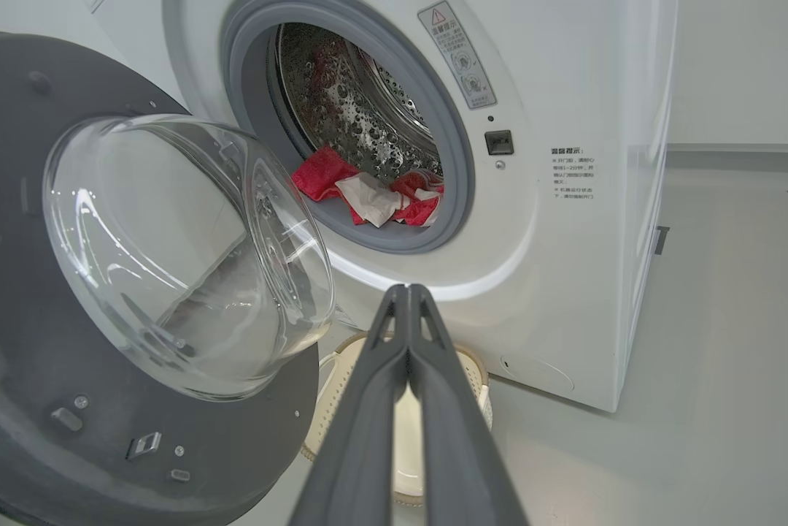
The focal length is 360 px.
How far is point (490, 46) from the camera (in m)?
0.225
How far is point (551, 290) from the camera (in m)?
0.341
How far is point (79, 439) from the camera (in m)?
0.178
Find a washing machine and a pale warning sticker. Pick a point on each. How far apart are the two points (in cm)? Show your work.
Washing machine: at (502, 93), depth ~ 24.4 cm
Pale warning sticker: at (573, 163), depth ~ 24.2 cm
Difference in the image plane ~ 6.8 cm
Depth difference = 24.4 - 24.2 = 0.2 cm
Total distance = sqrt(difference in the image plane**2 + depth difference**2) = sqrt(6.8**2 + 0.2**2) = 6.8 cm
